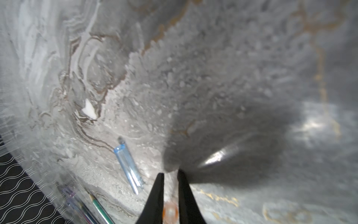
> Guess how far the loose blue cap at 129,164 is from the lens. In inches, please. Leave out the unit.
4.6
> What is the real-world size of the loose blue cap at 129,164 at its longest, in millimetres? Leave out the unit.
48
